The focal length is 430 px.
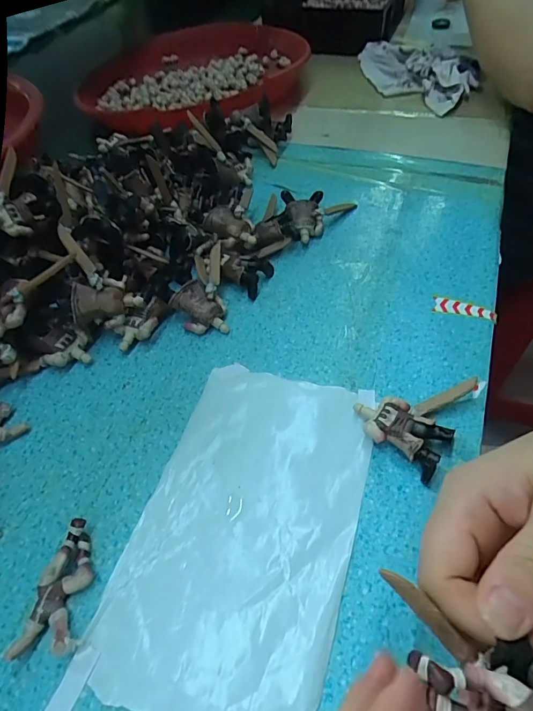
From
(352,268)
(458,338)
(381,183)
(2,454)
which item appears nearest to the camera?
(2,454)

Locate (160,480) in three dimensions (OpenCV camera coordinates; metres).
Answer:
(-0.065, 0.077, 0.265)

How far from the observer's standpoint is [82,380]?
0.313 meters

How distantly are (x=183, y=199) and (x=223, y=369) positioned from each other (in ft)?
0.554

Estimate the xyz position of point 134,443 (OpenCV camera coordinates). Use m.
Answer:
(-0.086, 0.057, 0.281)

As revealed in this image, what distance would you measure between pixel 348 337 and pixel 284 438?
96mm

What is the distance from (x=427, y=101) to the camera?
0.516 meters

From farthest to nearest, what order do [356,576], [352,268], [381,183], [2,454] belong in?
[381,183], [352,268], [2,454], [356,576]

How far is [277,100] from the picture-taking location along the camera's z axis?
0.526 meters

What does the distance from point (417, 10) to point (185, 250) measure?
572 mm

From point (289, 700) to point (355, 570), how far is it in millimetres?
65

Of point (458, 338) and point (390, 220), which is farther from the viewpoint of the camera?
point (390, 220)

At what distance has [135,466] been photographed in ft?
0.891

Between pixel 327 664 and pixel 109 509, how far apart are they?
14.5 cm

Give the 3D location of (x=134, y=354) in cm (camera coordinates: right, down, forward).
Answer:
(-10.0, -0.1, 32.5)

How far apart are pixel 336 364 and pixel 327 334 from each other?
27 mm

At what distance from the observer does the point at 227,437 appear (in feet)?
0.916

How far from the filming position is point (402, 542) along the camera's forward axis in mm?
237

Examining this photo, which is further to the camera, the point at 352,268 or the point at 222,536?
the point at 352,268

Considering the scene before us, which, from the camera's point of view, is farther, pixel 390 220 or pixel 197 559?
pixel 390 220

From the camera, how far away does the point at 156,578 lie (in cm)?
23.1

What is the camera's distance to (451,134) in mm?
543

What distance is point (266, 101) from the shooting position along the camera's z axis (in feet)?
1.508
